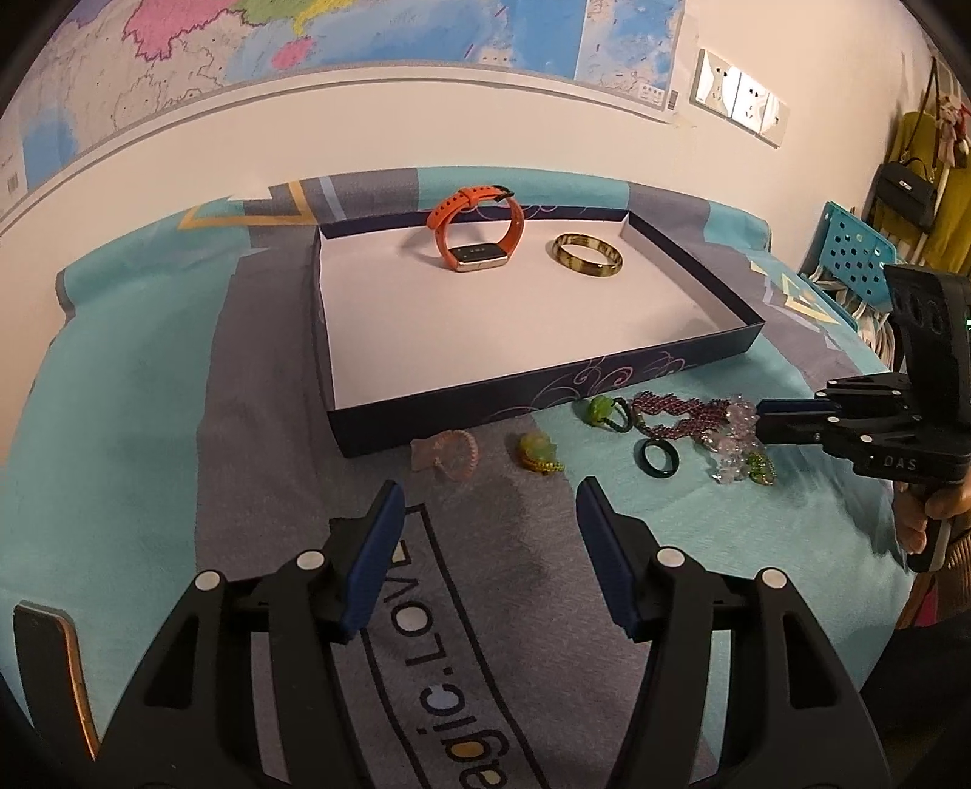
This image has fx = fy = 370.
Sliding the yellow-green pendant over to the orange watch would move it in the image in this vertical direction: up.
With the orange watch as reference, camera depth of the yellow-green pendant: closer.
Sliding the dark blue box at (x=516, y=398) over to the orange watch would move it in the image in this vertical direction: up.
